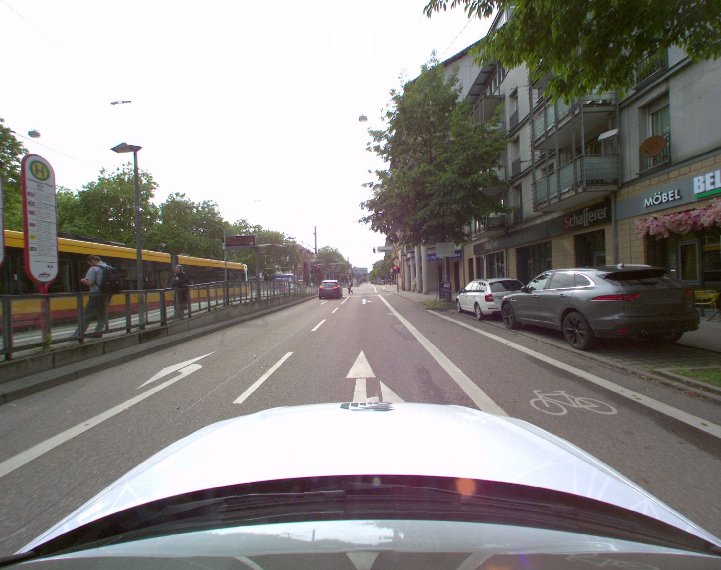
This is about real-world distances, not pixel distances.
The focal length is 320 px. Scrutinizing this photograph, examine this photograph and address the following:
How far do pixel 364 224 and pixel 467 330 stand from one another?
34.2ft

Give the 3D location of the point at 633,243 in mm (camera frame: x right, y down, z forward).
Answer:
(9145, -1370, 10585)

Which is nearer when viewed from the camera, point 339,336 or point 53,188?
point 53,188

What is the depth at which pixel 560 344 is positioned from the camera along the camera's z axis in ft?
22.6

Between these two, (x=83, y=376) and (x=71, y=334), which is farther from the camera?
(x=71, y=334)

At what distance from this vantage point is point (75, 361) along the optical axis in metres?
5.73

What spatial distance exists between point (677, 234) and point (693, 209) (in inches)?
52.6

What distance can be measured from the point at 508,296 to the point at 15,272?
1787 cm

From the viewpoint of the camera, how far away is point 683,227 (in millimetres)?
9012

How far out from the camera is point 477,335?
848cm

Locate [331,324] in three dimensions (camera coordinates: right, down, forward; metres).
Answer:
(-1.00, 1.37, 11.15)

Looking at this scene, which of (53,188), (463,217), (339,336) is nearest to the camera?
(53,188)

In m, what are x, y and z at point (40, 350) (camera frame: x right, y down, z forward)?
(-5.29, 1.07, 5.31)

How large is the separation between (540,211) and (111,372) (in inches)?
711

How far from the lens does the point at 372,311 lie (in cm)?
1589

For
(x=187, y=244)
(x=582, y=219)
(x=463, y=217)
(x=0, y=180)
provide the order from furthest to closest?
(x=187, y=244) > (x=463, y=217) > (x=582, y=219) > (x=0, y=180)

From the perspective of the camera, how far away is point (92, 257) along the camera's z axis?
6.58 m

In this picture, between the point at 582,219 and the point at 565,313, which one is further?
the point at 582,219

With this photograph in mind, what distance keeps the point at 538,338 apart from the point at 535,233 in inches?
419

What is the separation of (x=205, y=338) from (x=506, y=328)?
8.64 meters

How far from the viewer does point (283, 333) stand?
9445mm

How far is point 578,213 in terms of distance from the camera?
1309 centimetres

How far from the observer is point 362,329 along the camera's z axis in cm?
998
